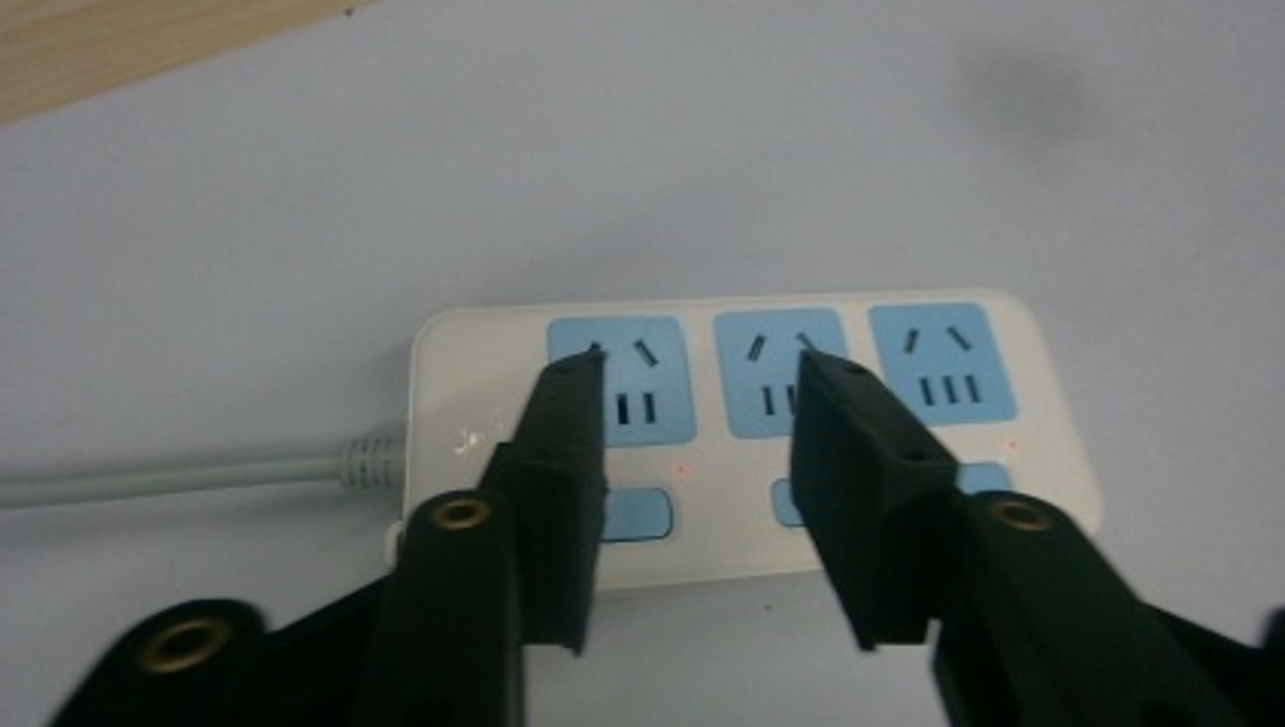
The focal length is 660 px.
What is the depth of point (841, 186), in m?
0.231
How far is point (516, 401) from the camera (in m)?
0.157
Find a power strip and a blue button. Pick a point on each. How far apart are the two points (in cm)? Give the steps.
Power strip: pixel (701, 355), depth ≈ 16.5 cm
Blue button: pixel (640, 510), depth ≈ 14.9 cm
Difference across the image ≈ 3.8 cm
Depth difference = 16.5 − 14.9 = 1.6 cm
Distance = √(difference across the image² + depth difference²) = √(3.8² + 1.6²) = 4.1 cm
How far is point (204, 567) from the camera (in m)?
0.165
